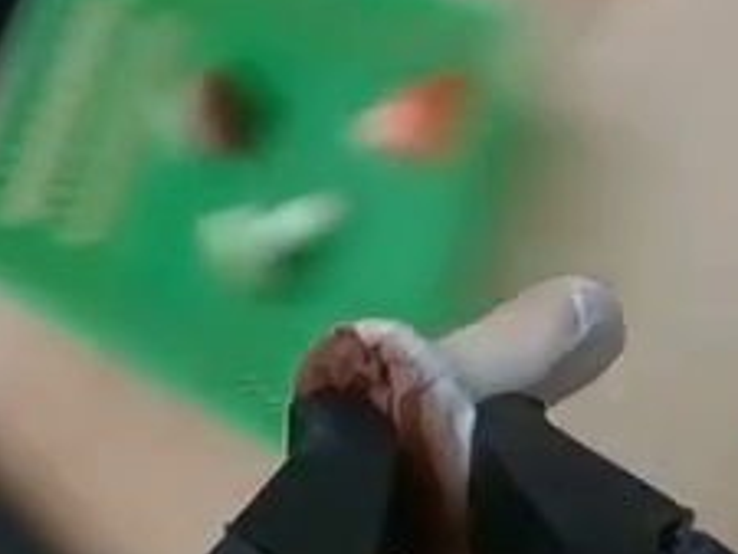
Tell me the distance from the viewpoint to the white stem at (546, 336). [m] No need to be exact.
0.12 m
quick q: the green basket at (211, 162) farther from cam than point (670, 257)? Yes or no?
yes
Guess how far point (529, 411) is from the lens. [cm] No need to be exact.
10 cm
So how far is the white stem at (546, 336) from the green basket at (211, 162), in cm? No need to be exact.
24 cm
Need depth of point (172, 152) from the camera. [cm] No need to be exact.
35 cm
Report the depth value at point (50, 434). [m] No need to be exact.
0.36 m
